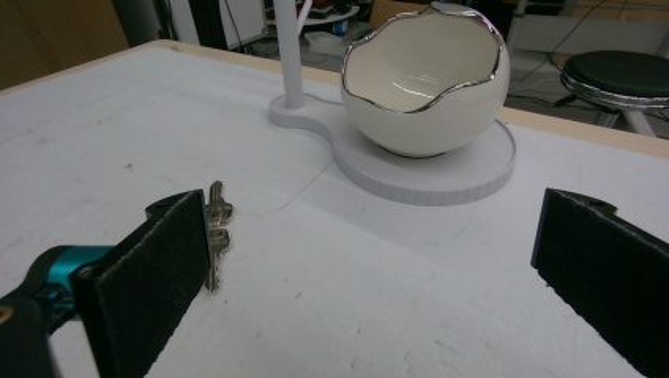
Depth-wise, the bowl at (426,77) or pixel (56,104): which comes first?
Looks like the bowl at (426,77).

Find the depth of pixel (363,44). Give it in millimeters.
That's 308 millimeters.

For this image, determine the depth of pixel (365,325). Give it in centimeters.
19.7 centimeters or so.

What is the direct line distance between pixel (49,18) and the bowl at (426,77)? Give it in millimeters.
roughly 1426 millimeters

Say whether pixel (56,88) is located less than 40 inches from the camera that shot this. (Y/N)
Y

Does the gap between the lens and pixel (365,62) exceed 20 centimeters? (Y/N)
Y

